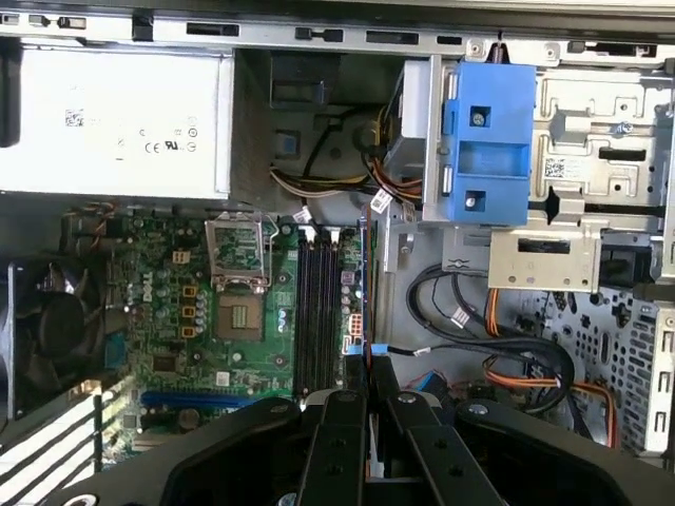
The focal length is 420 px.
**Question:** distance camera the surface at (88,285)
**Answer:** 303 mm

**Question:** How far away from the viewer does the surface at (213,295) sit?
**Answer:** 374 mm

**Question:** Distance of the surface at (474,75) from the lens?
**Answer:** 212 mm

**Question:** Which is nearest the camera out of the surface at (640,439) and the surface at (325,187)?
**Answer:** The surface at (640,439)

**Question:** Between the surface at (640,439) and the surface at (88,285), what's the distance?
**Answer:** 376 mm

